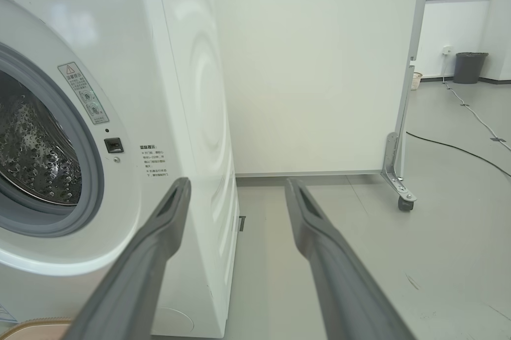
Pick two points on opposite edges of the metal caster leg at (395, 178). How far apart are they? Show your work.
Physical span ≈ 26.1 cm
Opposite edges: (386, 143), (405, 210)
Apparent span = √((405 - 386)² + (210 - 143)²) = 70 px
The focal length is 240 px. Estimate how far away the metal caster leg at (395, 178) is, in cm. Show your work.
Depth = focal length × physical span / apparent span = 240 × 26.1 / 70 = 89.5 cm
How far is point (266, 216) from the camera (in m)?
0.92
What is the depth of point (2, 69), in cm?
30.0
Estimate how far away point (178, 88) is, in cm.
31.5
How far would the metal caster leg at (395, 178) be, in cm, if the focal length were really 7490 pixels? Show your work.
Depth = focal length × physical span / apparent span = 7490 × 26.1 / 70 = 2792.7 cm
